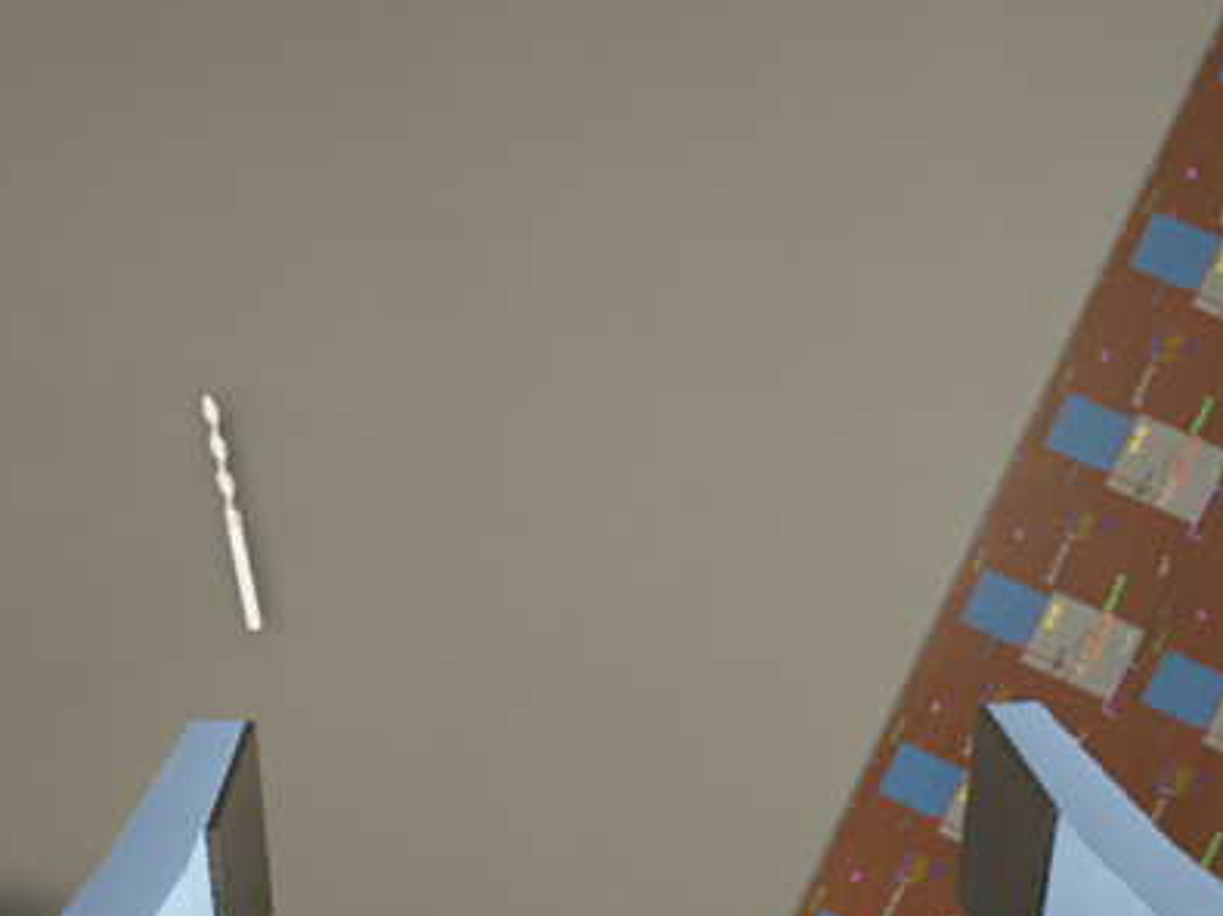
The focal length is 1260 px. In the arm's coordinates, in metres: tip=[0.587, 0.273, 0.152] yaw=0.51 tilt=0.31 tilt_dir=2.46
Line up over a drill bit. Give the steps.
Drill bit: at (233, 521)
Where the gripper would land: (648, 557)
Gap right in the picture ~ -0.114 m
Gap up in the picture ~ 0.011 m
Picture right, in the arm's axes = (cos(yaw), sin(yaw)) = (cos(0.51), sin(0.51)) = (0.873, 0.488)
Picture up, in the arm's axes = (-sin(yaw), cos(yaw)) = (-0.488, 0.873)
Move = gap right * picture right + gap up * picture up = -0.114 * (0.873, 0.488) + 0.011 * (-0.488, 0.873) = (-0.105, -0.046) m
New position = tip + move = (0.587, 0.273) + (-0.105, -0.046) = (0.482, 0.227) m
Length of the move = sqrt((-0.105)**2 + (-0.046)**2) = 0.115 m
Lined up before the move (within 0.02 m)? 0.115 >= 0.02, so no
